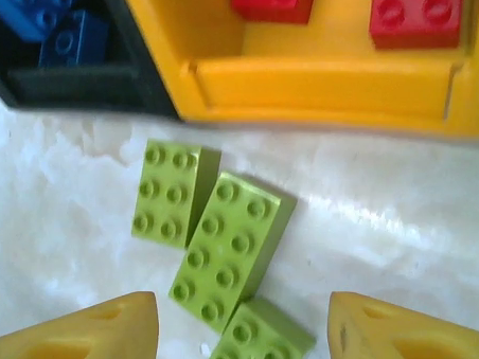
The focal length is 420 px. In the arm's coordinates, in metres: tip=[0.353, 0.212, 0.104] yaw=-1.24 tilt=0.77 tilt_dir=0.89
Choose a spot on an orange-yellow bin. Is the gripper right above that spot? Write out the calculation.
Orange-yellow bin: at (325, 88)
Where the gripper would land: (342, 275)
Gap right in the image ≈ 0.008 m (measured parallel to the ground, though from here the point appears left of the landing spot)
Gap up in the image ≈ 0.067 m
Image right, in the arm's axes = (cos(yaw), sin(yaw)) = (cos(-1.24), sin(-1.24)) = (0.325, -0.946)
Image up, in the arm's axes = (-sin(yaw), cos(yaw)) = (0.946, 0.325)
Move = gap right * image right + gap up * image up = 0.008 * (0.325, -0.946) + 0.067 * (0.946, 0.325) = (0.066, 0.014) m
Goal = tip + move = (0.353, 0.212) + (0.066, 0.014) = (0.419, 0.226) m
Distance to move = sqrt(0.066^2 + 0.014^2) = 0.067 m
Lined up (within 0.02 m)? 0.067 >= 0.02, so no
